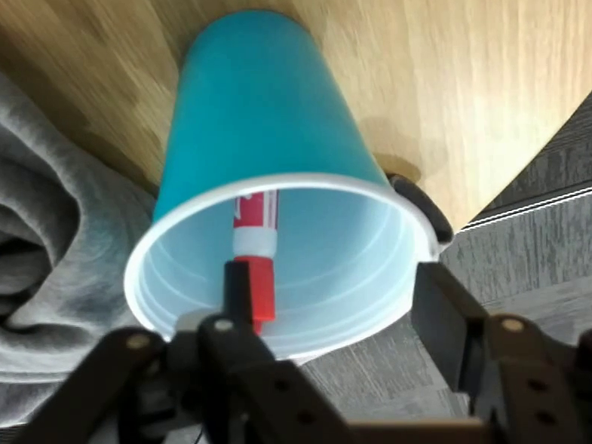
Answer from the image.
Operator: Which of the two, the cup near 265,113 or the marker near 256,245, is further from the camera?
Robot: The marker
Operator: What is the range offset of the spot at 360,368 behind the spot at 123,173?
Robot: 76 inches
Operator: Camera-to-spot at 15,344 range?
Robot: 8 inches
